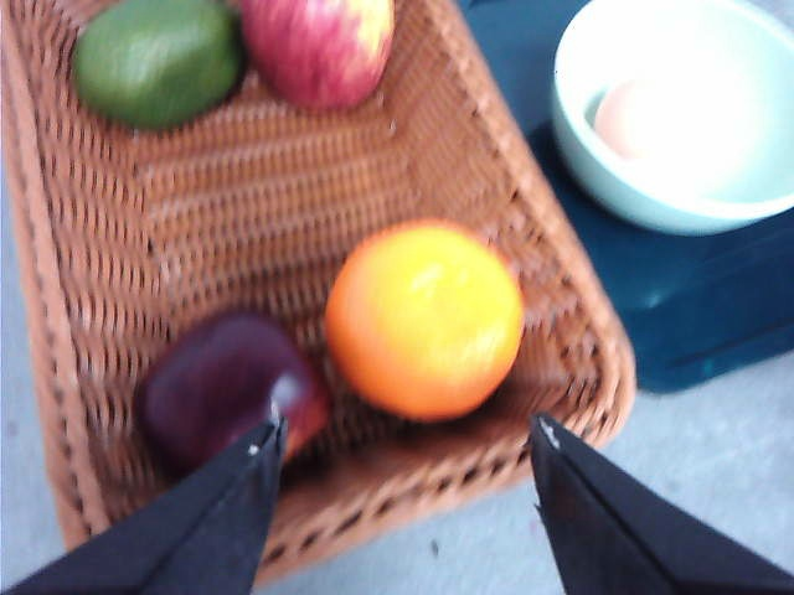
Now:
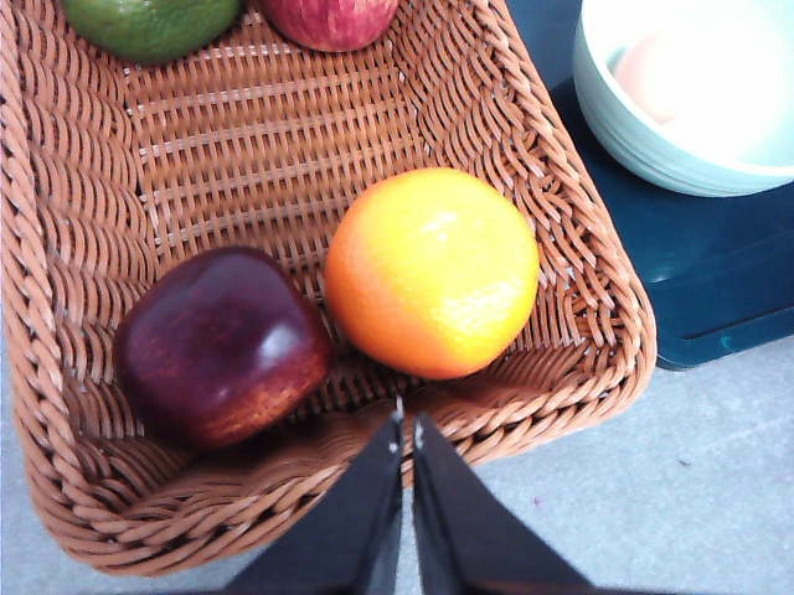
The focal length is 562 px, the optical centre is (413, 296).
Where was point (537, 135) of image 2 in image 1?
[515, 192]
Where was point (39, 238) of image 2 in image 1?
[62, 306]
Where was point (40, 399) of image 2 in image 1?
[69, 452]
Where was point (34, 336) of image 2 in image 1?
[61, 396]
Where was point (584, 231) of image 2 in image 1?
[563, 279]
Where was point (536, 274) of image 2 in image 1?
[521, 319]
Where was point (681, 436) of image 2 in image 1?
[669, 461]
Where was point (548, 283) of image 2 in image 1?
[533, 325]
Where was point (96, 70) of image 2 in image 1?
[107, 141]
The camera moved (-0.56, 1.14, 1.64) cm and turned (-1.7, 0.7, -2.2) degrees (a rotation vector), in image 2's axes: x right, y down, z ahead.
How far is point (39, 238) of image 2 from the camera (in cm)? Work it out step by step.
In image 1: (62, 306)
Lens distortion: small
Without the rotation = (62, 306) rotated by (1.7, -0.7, 2.2) degrees = (52, 276)
Shift in y = 276 - 238 = 38 px
Pixels from centre = 276 - 296 = -20 px
Depth = (focal length * move down - pixels from centre * move ahead) / shift = (562 * 1.14 - (-20) * 1.64) / 38 = (640.68 - (-32.8)) / 38 = 673.48 / 38 = 17.7 cm
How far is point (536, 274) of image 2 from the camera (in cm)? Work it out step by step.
In image 1: (521, 319)
Lens distortion: small
Without the rotation = (521, 319) rotated by (1.7, -0.7, 2.2) degrees = (513, 306)
Shift in y = 306 - 274 = 32 px
Pixels from centre = 306 - 296 = 10 px
Depth = (focal length * move down - pixels from centre * move ahead) / shift = (562 * 1.14 - 10 * 1.64) / 32 = (640.68 - 16.4) / 32 = 624.28 / 32 = 19.5 cm
